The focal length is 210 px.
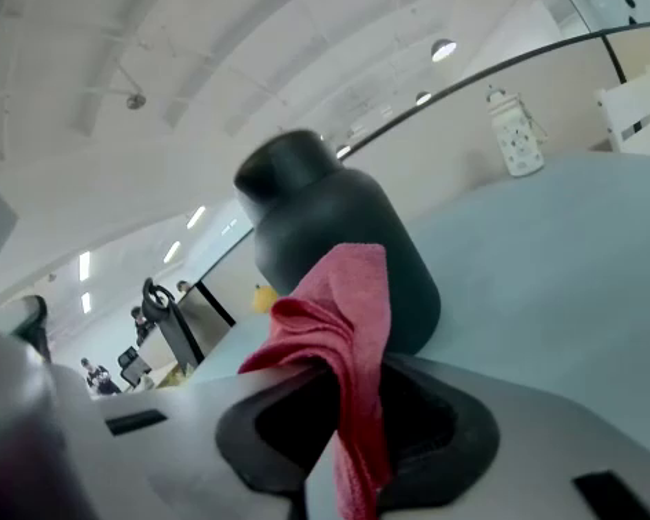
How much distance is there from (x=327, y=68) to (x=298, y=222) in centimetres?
486.4

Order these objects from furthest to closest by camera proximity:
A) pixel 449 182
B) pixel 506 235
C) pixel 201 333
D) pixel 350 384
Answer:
1. pixel 201 333
2. pixel 449 182
3. pixel 506 235
4. pixel 350 384

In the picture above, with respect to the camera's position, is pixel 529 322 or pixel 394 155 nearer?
pixel 529 322

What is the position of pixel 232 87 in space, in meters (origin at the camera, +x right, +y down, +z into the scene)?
(-1.664, -2.789, 2.781)

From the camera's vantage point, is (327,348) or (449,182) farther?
(449,182)

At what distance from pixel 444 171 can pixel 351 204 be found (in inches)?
17.93

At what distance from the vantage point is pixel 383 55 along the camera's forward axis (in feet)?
10.78

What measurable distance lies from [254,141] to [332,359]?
5272mm

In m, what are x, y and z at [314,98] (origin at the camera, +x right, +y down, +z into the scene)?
(-0.365, -3.624, 4.013)

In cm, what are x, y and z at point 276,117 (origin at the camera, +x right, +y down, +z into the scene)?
(-118.2, -308.8, 406.8)

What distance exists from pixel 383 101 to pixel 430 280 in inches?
248.39

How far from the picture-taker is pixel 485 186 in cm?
38.1

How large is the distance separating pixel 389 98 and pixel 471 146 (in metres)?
5.90

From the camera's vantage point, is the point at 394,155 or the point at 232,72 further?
the point at 232,72

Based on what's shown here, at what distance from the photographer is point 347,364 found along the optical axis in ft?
0.26

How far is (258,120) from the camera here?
3880 millimetres

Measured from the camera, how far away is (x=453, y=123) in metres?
0.39

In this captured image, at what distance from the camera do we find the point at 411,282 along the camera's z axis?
0.503 ft

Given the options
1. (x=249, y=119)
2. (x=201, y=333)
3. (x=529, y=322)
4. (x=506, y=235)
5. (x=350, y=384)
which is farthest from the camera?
(x=249, y=119)

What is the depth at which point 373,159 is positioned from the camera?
0.49 metres

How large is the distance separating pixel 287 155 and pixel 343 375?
14.0 cm

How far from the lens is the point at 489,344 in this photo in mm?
119

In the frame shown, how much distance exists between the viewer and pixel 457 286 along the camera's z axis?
0.20m
